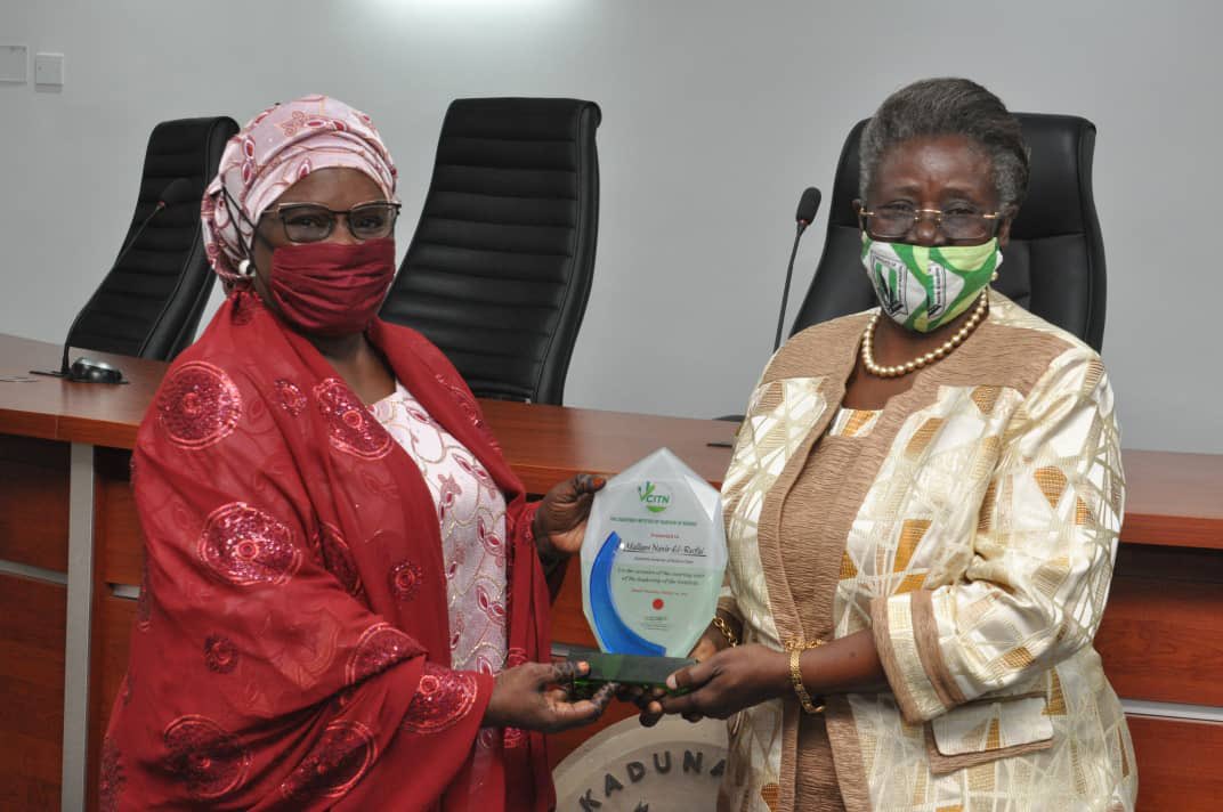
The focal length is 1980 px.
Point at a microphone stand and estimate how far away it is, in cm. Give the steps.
Pixel: (787, 276)
Edge pixels: (774, 351), (801, 220)
Apparent span = √((801 − 774)² + (351 − 220)²) = 134 px
Actual span ≈ 19.4 cm
Depth = focal length × actual span ÷ apparent span = 1980 × 19.4 ÷ 134 = 286.7 cm
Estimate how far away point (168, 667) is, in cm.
182.6
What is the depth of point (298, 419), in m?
1.865
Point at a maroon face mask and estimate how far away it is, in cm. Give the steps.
Pixel: (332, 284)
Edge pixels: (272, 293), (394, 274)
Apparent span = √((394 − 272)² + (293 − 274)²) = 123 px
Actual span ≈ 12.0 cm
Depth = focal length × actual span ÷ apparent span = 1980 × 12.0 ÷ 123 = 193.2 cm
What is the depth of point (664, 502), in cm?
193.0
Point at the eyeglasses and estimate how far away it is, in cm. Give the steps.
Pixel: (944, 221)
Edge pixels: (859, 219), (997, 224)
Apparent span = √((997 − 859)² + (224 − 219)²) = 138 px
Actual span ≈ 13.4 cm
Depth = focal length × actual span ÷ apparent span = 1980 × 13.4 ÷ 138 = 192.3 cm
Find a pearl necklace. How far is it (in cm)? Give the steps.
Pixel: (929, 355)
Edge pixels: (864, 366), (988, 308)
Apparent span = √((988 − 864)² + (366 − 308)²) = 137 px
Actual span ≈ 13.5 cm
Depth = focal length × actual span ÷ apparent span = 1980 × 13.5 ÷ 137 = 195.1 cm
